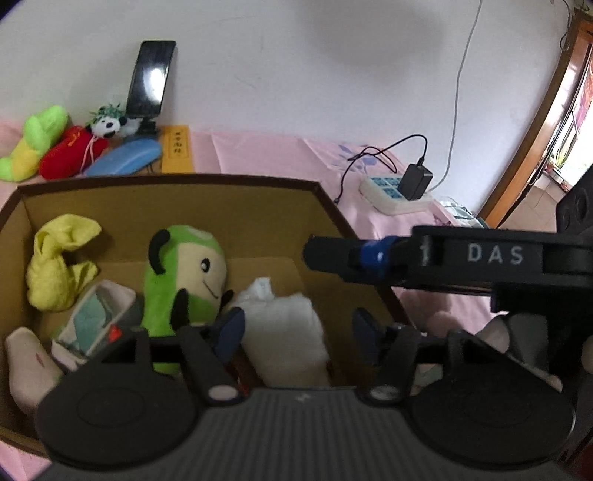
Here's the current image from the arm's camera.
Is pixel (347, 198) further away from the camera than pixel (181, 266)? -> Yes.
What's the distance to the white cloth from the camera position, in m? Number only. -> 0.197
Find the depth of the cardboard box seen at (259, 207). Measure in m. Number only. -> 0.277
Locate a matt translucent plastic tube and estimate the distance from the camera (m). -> Not in the image.
